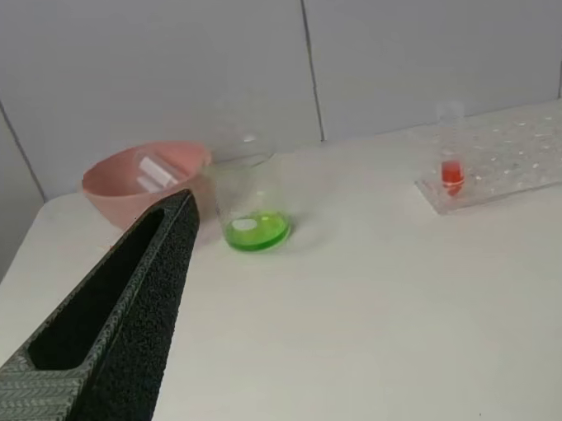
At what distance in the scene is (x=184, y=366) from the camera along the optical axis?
0.471 meters

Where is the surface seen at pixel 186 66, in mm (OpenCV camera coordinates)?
(-120, -190, 735)

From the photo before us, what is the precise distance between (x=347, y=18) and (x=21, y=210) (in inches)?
20.99

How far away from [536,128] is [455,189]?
8.90 inches

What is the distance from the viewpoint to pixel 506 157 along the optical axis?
665 millimetres

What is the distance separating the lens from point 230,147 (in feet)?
2.645

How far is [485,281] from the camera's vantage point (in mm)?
482

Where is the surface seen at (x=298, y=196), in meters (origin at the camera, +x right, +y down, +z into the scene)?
(0.025, -0.017, 0.676)

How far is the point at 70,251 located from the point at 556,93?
2.429ft

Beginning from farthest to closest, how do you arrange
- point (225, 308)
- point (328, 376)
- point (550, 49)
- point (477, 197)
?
1. point (550, 49)
2. point (477, 197)
3. point (225, 308)
4. point (328, 376)

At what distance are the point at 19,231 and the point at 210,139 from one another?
30.9 cm

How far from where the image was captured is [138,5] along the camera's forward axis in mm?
690

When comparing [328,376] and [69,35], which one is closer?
[328,376]

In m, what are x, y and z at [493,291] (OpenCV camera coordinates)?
(0.197, 0.075, 0.469)

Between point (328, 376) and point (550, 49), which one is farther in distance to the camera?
point (550, 49)

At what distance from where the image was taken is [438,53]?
756 mm

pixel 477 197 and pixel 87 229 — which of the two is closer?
pixel 477 197

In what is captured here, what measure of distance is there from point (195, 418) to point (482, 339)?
239 mm

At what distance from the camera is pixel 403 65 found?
2.499 feet

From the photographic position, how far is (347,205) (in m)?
0.638

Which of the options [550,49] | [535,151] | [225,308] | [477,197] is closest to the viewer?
[225,308]

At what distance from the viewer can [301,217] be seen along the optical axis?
2.081 feet

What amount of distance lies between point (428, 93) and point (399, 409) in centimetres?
53.7
